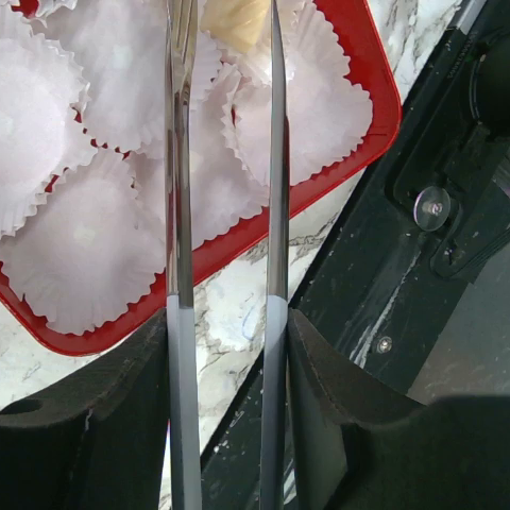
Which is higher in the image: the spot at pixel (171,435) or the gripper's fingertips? In the image, the gripper's fingertips appear higher than the spot at pixel (171,435).
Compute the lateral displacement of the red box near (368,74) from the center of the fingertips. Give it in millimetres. 62 millimeters right, approximately.
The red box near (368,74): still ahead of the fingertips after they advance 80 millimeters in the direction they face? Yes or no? Yes
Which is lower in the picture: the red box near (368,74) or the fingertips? In the picture, the fingertips appear lower than the red box near (368,74).
